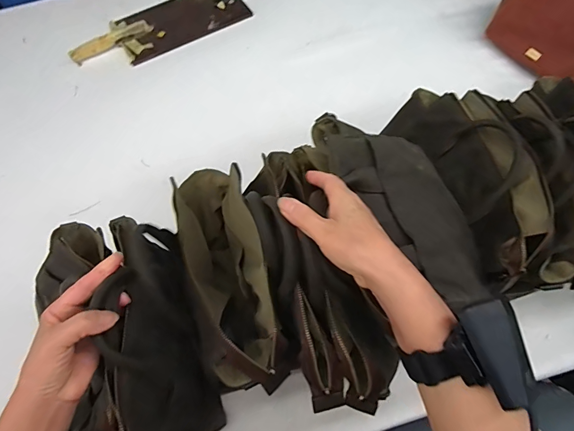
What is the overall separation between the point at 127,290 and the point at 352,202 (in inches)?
9.95

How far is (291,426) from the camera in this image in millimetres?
511

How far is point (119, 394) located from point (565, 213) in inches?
20.70

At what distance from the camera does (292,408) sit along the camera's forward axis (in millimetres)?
519

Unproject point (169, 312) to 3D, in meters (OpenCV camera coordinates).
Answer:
(-0.130, 0.107, 0.412)

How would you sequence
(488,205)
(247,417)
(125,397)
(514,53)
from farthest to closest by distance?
1. (514,53)
2. (247,417)
3. (488,205)
4. (125,397)

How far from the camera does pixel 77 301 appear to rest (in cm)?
37.0

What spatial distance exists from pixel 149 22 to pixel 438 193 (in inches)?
33.41

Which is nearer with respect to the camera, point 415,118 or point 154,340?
point 154,340

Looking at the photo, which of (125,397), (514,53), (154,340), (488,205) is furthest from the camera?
(514,53)

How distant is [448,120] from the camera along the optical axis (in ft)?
1.728

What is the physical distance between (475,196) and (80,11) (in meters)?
1.054

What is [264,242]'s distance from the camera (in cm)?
41.2

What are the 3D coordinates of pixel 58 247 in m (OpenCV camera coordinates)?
(-0.288, 0.041, 0.470)

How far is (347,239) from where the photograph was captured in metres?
0.313

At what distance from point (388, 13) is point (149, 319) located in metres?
0.871

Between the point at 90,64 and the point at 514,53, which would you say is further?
the point at 90,64

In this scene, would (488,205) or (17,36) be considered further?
(17,36)

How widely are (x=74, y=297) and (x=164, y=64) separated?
701 mm

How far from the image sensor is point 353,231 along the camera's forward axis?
1.032 feet

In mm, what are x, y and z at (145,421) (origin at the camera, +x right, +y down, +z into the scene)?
(-141, 205, 371)

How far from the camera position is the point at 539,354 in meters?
0.535

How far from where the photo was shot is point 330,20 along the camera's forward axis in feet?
2.955
